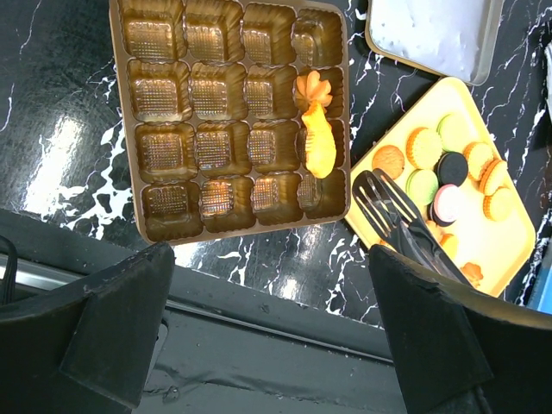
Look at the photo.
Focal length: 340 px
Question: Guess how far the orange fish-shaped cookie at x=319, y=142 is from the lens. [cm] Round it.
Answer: around 28 cm

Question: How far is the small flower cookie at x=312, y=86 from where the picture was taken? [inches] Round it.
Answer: around 11 in

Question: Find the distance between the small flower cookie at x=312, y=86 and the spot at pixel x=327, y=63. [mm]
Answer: around 23 mm

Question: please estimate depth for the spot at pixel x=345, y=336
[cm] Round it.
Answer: around 41 cm

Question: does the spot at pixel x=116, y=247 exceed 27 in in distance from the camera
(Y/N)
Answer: N

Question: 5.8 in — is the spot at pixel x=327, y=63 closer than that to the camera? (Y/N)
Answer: N

